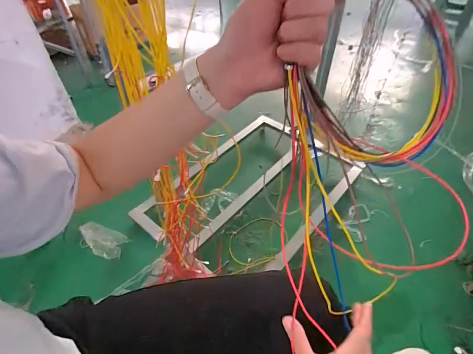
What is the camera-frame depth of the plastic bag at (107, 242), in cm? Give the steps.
Edge pixels: (82, 224), (127, 242)
Actual size across the view ≈ 20.4 cm
Size in pixels = √((127 - 82)² + (242 - 224)²) = 48 px
Focal length ≈ 290 px
Distance from the camera = focal length · actual size / size in pixels = 290 · 20.4 / 48 = 123.2 cm
